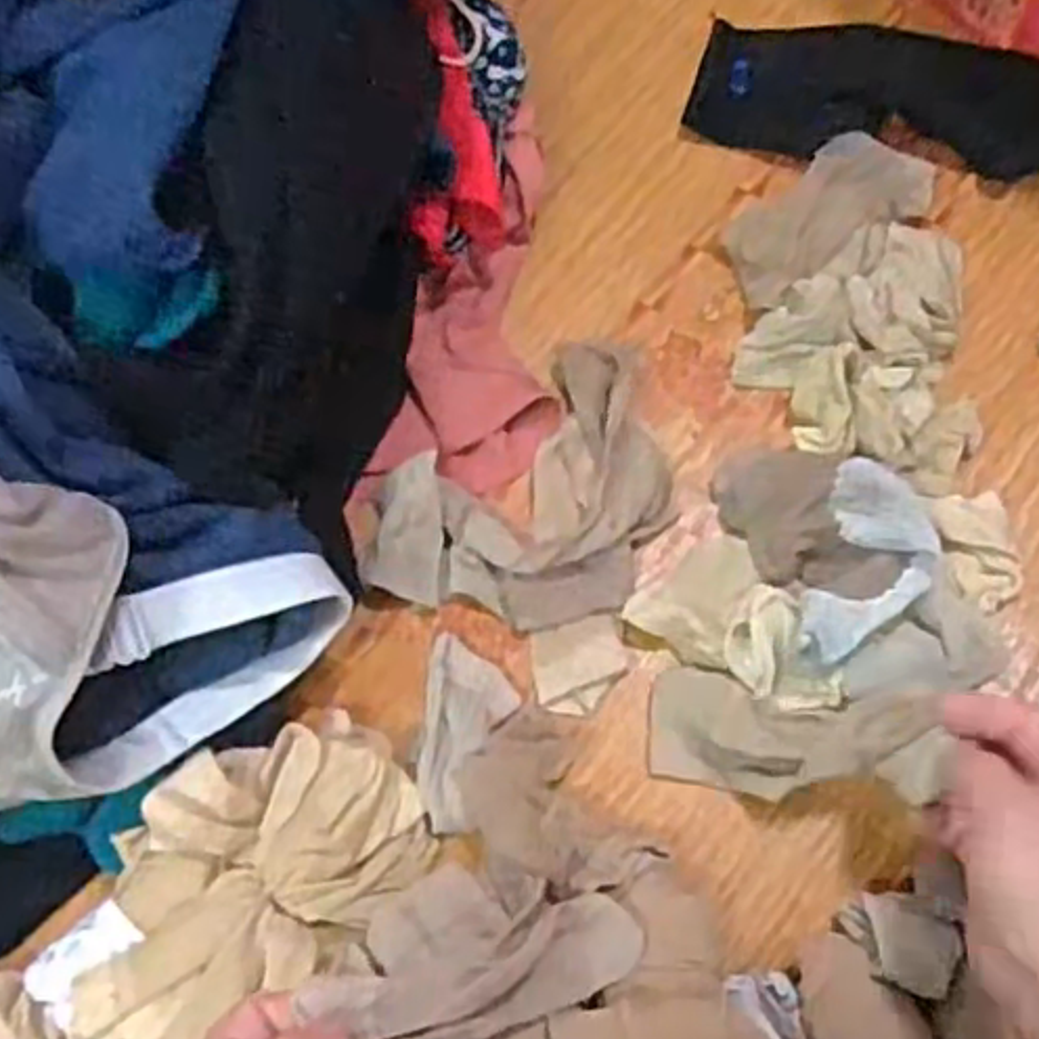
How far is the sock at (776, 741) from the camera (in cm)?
57.4
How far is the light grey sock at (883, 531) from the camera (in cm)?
60.8
